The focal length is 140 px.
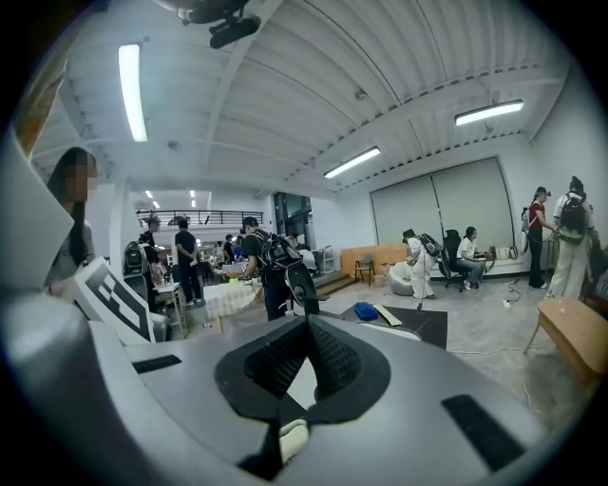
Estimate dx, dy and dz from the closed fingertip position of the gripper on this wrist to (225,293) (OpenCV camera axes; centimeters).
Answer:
(-94.8, 53.4, 139.7)

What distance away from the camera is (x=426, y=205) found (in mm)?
3123

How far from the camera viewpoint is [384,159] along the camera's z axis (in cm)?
306.6

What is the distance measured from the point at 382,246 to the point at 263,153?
3835mm

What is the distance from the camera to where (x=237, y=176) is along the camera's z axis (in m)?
2.851

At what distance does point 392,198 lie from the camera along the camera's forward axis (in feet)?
12.402

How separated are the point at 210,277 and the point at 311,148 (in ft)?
14.554

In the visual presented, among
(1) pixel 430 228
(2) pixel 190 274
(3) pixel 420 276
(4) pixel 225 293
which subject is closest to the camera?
(4) pixel 225 293

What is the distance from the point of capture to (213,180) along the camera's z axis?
265.9cm

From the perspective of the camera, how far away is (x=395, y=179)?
11.604 feet

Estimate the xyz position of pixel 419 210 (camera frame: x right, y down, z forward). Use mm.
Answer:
(3039, -911, 3269)

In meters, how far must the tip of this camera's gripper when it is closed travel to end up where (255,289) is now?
1.844

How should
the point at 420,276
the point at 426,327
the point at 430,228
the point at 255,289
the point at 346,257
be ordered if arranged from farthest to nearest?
1. the point at 346,257
2. the point at 430,228
3. the point at 420,276
4. the point at 255,289
5. the point at 426,327

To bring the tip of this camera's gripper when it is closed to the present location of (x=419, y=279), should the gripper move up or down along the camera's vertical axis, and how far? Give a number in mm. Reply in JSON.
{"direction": "down", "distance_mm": 630}

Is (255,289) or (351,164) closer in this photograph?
(255,289)

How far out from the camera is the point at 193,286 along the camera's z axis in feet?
8.856

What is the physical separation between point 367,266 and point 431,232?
82.33 inches

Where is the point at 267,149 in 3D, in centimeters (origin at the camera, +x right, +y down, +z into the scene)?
(-76.1, -180.7, 241.3)

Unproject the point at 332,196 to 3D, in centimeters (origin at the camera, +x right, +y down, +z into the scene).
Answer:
(93.5, -173.7, 502.9)

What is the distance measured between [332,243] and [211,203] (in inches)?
204.64

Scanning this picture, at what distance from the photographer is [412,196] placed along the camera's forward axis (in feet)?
11.010

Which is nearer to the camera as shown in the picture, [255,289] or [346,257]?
[255,289]

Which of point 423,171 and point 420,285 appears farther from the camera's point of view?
point 423,171

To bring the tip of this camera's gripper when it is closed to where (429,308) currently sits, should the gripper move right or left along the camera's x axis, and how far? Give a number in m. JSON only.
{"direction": "right", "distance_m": 2.121}

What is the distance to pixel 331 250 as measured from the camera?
5455 mm

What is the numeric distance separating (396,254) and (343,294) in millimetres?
1870

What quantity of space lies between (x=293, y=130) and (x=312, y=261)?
3.278m
